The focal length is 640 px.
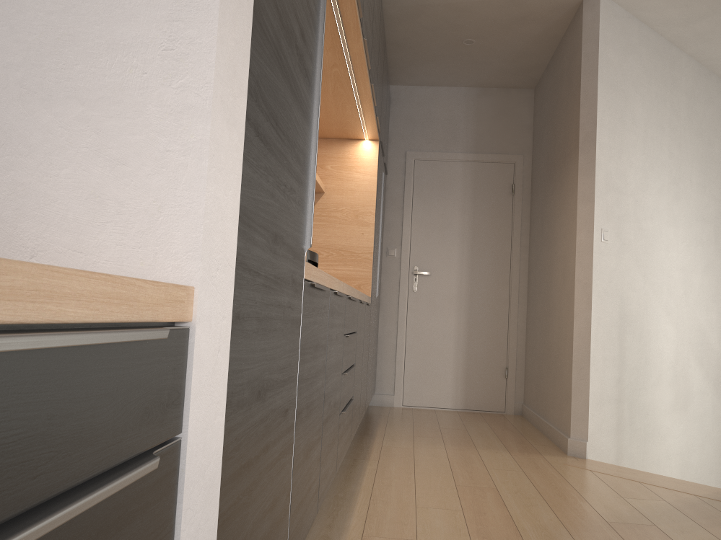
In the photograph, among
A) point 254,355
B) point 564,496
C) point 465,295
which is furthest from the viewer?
point 465,295

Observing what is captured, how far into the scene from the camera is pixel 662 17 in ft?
13.2

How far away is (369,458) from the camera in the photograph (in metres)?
3.27

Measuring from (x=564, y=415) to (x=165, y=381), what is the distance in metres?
3.52

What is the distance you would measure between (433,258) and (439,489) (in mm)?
2762

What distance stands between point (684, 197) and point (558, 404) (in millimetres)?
1752

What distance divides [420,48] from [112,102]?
13.8 ft

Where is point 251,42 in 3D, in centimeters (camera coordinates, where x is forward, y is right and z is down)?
(94, -16, -33)

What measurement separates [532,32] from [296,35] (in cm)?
349

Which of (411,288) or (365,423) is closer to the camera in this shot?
(365,423)

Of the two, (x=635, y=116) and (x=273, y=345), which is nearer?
(x=273, y=345)

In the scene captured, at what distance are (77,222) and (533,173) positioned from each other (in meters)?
4.82

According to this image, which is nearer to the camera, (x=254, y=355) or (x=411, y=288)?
(x=254, y=355)

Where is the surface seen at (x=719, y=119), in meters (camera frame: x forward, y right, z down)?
(4.88, 2.74, -1.15)

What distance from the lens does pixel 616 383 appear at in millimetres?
3790

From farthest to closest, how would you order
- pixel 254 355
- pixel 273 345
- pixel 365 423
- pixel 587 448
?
pixel 365 423, pixel 587 448, pixel 273 345, pixel 254 355

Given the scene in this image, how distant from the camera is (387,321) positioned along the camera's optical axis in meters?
5.30

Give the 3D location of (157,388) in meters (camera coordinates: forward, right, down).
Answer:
(0.66, -0.21, 0.12)

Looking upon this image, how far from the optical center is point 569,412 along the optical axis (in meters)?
3.71

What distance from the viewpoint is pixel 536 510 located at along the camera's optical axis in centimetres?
252

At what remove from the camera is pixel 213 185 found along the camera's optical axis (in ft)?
2.58

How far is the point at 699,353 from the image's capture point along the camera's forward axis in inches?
180

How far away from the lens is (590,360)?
11.8ft
